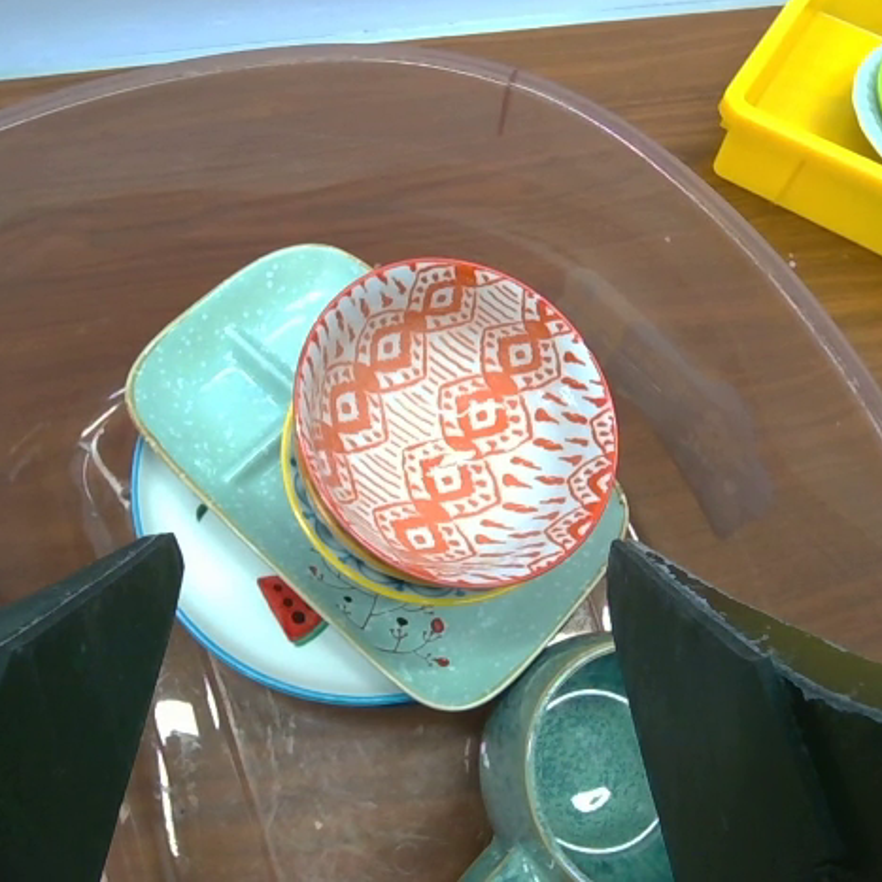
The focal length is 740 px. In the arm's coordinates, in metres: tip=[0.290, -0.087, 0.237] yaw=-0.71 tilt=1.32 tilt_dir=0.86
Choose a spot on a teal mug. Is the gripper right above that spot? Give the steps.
Teal mug: at (567, 797)
Spot straight below the gripper: (393, 683)
Error right in the image ≈ 0.078 m
Error up in the image ≈ -0.040 m
Image right, in the arm's axes = (cos(yaw), sin(yaw)) = (cos(-0.71), sin(-0.71)) = (0.758, -0.652)
Image up, in the arm's axes = (-sin(yaw), cos(yaw)) = (0.652, 0.758)
Move = error right · image right + error up · image up = 0.078 · (0.758, -0.652) + (-0.040) · (0.652, 0.758) = (0.033, -0.081) m
New position = tip + move = (0.290, -0.087) + (0.033, -0.081) = (0.323, -0.168) m
Length of the move = √(0.033² + (-0.081)²) = 0.087 m
Lined up (within 0.02 m)? 0.087 ≥ 0.02, so no
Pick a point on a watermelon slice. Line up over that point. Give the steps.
Watermelon slice: at (295, 616)
Spot straight below the gripper: (393, 683)
Error right in the image ≈ -0.042 m
Error up in the image ≈ 0.029 m
Image right, in the arm's axes = (cos(yaw), sin(yaw)) = (cos(-0.71), sin(-0.71)) = (0.758, -0.652)
Image up, in the arm's axes = (-sin(yaw), cos(yaw)) = (0.652, 0.758)
Move = error right · image right + error up · image up = -0.042 · (0.758, -0.652) + 0.029 · (0.652, 0.758) = (-0.013, 0.049) m
New position = tip + move = (0.290, -0.087) + (-0.013, 0.049) = (0.277, -0.038) m
Length of the move = √((-0.013)² + 0.049²) = 0.051 m
Lined up before moving (within 0.02 m)? 0.051 ≥ 0.02, so no
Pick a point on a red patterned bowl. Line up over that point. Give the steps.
Red patterned bowl: at (454, 405)
Spot straight below the gripper: (393, 683)
Error right in the image ≈ 0.022 m
Error up in the image ≈ 0.102 m
Image right, in the arm's axes = (cos(yaw), sin(yaw)) = (cos(-0.71), sin(-0.71)) = (0.758, -0.652)
Image up, in the arm's axes = (-sin(yaw), cos(yaw)) = (0.652, 0.758)
Move = error right · image right + error up · image up = 0.022 · (0.758, -0.652) + 0.102 · (0.652, 0.758) = (0.083, 0.063) m
New position = tip + move = (0.290, -0.087) + (0.083, 0.063) = (0.373, -0.024) m
Length of the move = √(0.083² + 0.063²) = 0.104 m
Lined up before moving (within 0.02 m)? 0.104 ≥ 0.02, so no
